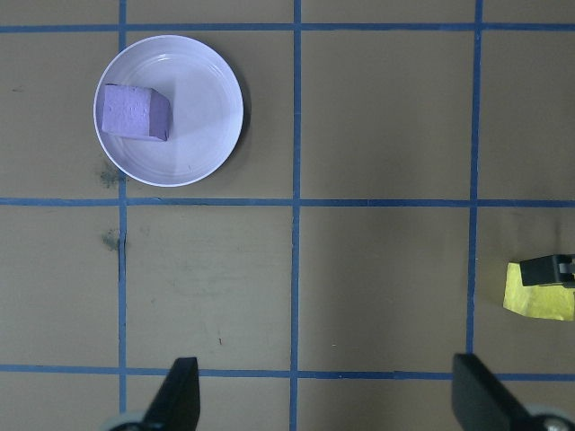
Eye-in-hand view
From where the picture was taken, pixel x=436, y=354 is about 56.7 centimeters away.
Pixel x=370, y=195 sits 56.5 centimeters from the camera.
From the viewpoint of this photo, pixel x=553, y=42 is 55.3 centimeters away.
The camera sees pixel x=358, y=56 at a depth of 56.1 centimeters.
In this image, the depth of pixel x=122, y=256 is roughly 57.6 centimeters.
